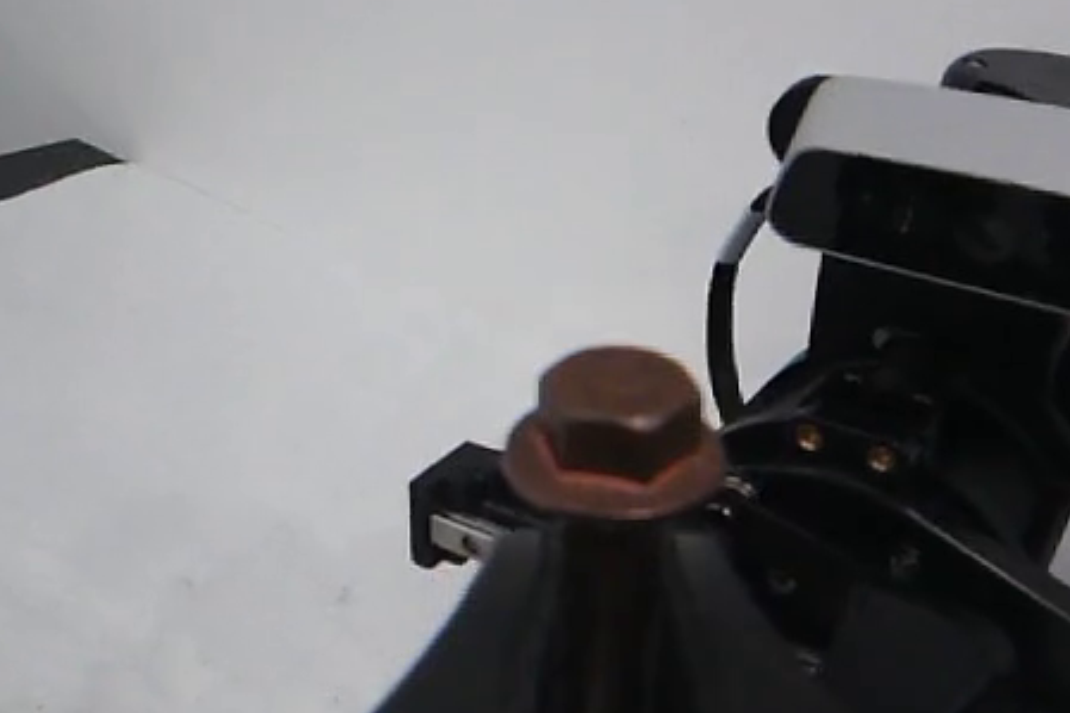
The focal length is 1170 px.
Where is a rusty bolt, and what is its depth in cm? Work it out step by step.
Position in the image: (616, 447)
Edge pixels: (513, 432), (713, 432)
Size in pixels = 713 - 513 = 200 px
True size: about 1.8 cm
Depth = focal length * true size / size in pixels = 1170 * 1.8 / 200 = 10.5 cm
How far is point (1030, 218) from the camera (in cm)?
18.1
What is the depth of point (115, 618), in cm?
46.8
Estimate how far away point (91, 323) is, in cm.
65.6
